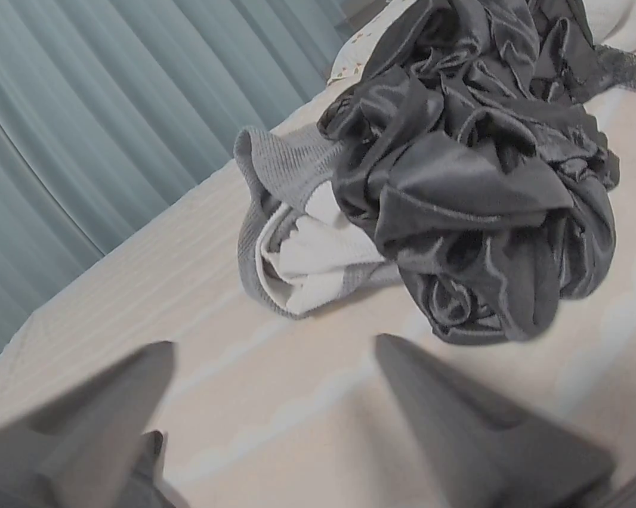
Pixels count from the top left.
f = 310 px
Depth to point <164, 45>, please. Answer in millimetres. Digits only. 1000
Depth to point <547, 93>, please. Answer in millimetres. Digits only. 192
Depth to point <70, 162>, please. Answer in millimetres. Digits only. 1079
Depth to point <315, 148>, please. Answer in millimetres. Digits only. 217
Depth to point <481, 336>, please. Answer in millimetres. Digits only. 130
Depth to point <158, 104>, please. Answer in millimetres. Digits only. 1101
